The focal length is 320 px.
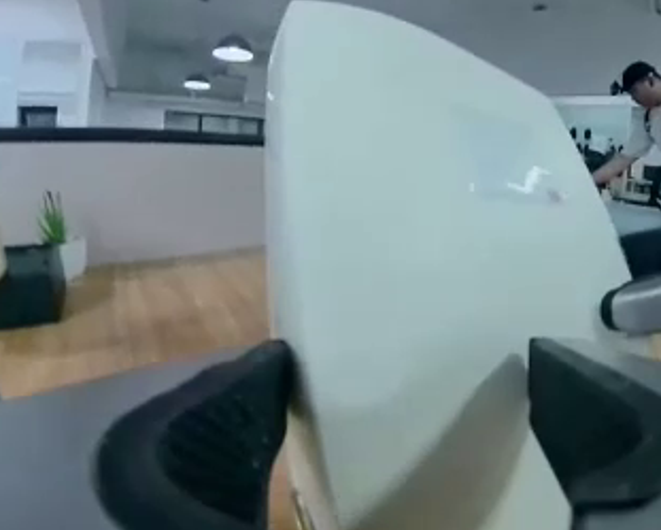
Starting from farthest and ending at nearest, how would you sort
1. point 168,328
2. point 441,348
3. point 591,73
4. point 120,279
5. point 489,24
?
point 489,24
point 591,73
point 120,279
point 168,328
point 441,348

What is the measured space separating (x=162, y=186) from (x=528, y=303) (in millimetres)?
694

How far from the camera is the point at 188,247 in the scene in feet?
2.309

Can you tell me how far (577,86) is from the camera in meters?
3.255

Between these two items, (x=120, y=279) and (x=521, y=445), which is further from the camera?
(x=120, y=279)

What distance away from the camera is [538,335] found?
10.4cm

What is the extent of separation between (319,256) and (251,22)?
18.437 feet

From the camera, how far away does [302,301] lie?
88 millimetres

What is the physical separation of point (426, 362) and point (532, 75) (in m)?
5.444

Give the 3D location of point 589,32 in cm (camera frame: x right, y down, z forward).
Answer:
(352.5, -311.7, 270.8)

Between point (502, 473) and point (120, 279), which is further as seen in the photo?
point (120, 279)

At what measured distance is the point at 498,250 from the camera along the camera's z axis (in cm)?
10.3

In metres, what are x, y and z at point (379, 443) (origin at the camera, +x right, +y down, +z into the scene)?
(0.012, 0.050, 0.087)

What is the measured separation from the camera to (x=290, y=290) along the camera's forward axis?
0.294 feet

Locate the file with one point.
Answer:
[407,286]

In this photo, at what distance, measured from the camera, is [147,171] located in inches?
23.94

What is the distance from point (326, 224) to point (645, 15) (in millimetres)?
5482

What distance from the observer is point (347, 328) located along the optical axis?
90mm
